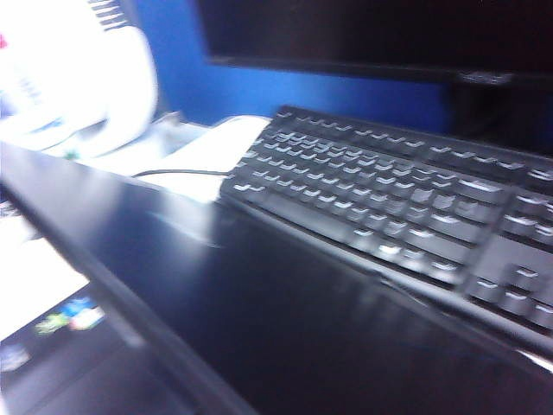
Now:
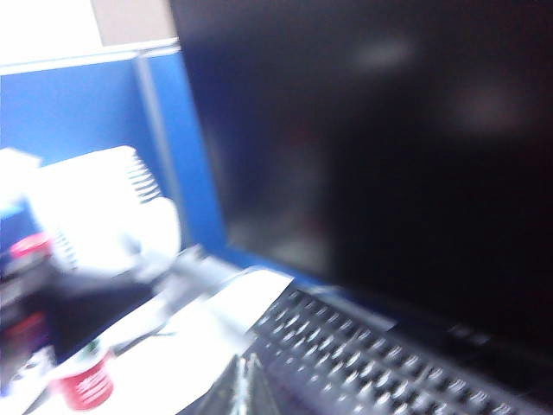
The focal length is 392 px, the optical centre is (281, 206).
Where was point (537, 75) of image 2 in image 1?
out of view
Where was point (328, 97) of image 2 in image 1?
out of view
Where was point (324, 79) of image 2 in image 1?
out of view
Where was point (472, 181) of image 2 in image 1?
out of view
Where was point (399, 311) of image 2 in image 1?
[407, 77]
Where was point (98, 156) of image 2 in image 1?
out of view
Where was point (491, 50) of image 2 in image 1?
out of view
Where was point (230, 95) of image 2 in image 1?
out of view
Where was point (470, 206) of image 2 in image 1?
out of view
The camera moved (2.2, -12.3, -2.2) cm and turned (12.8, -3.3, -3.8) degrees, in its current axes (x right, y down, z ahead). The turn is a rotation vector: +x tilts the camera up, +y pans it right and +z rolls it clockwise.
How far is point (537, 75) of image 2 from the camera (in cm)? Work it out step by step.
Same point in image 1: out of view, so can't triangulate
Estimated depth ≈ 21.5 cm
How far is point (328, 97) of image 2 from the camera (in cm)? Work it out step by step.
Same point in image 1: out of view, so can't triangulate
Estimated depth ≈ 31.9 cm
